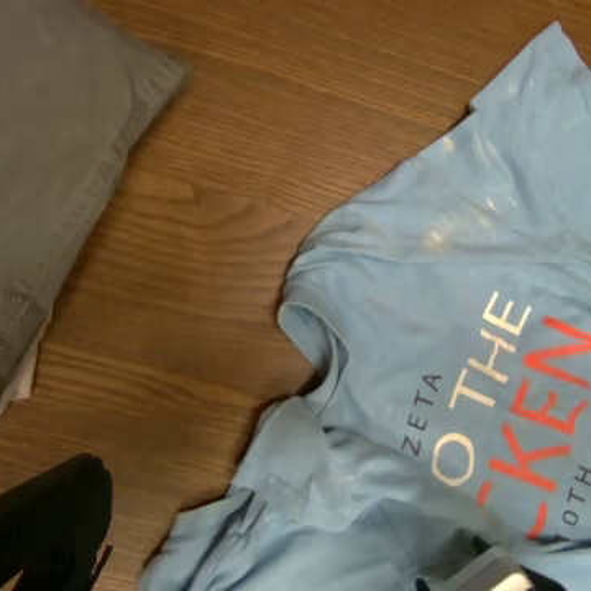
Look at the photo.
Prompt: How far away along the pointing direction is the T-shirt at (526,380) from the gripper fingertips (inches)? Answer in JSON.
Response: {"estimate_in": 10}

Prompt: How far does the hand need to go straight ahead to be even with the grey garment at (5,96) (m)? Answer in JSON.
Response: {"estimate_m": 0.21}

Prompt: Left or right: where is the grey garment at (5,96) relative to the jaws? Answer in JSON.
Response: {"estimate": "left"}

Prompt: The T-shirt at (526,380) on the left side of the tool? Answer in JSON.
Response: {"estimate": false}

